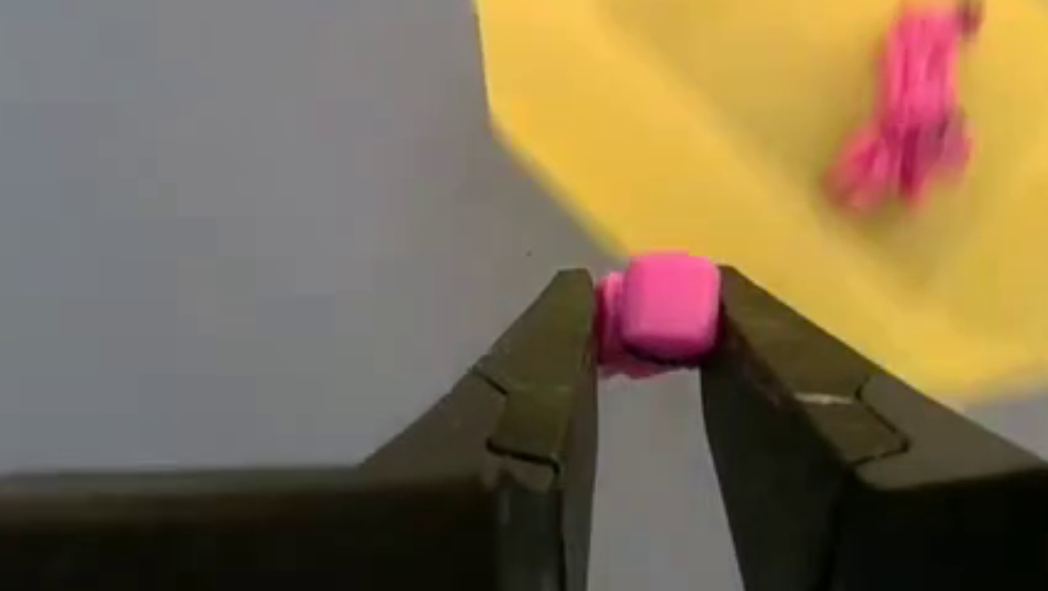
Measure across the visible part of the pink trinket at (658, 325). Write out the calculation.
Actual size: about 1.4 cm
Edge pixels: (658, 254), (658, 373)
Size in pixels = 373 - 254 = 119 px
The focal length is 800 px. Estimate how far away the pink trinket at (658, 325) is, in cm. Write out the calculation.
Depth = focal length * actual size / size in pixels = 800 * 1.4 / 119 = 9.4 cm
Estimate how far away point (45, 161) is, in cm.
16.9
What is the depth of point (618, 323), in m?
0.10
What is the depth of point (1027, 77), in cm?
23.3
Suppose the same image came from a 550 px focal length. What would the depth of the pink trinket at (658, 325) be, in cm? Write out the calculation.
Depth = focal length * actual size / size in pixels = 550 * 1.4 / 119 = 6.5 cm
